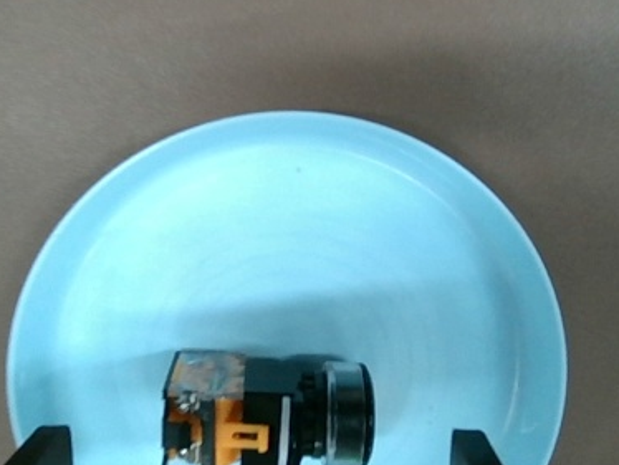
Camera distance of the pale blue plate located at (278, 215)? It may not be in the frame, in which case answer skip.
21.6cm from the camera.
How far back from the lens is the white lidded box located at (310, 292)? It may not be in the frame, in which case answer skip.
skip
